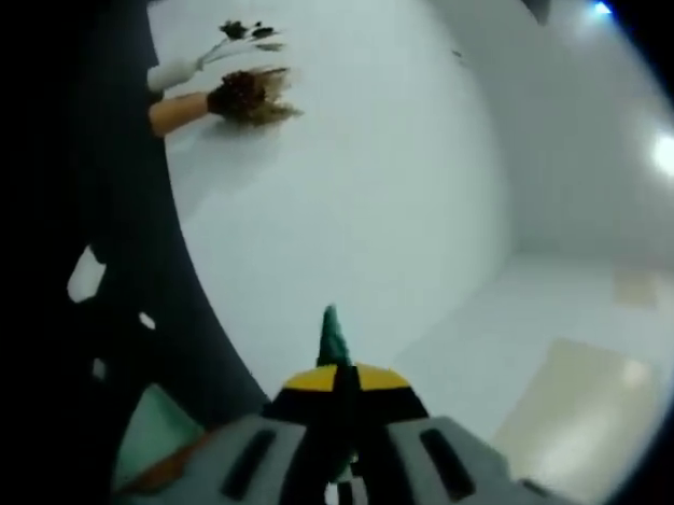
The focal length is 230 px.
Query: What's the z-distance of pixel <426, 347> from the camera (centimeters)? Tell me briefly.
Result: About 78.4 cm.
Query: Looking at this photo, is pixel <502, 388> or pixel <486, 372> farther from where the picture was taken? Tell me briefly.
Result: Pixel <486, 372>, I'd say.
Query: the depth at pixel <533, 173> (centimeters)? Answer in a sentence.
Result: It's roughly 92.1 cm from the lens.
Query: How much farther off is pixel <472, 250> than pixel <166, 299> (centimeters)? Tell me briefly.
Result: Something like 67.7 cm.
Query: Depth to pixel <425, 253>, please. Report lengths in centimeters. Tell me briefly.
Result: Roughly 80.0 cm from the viewpoint.
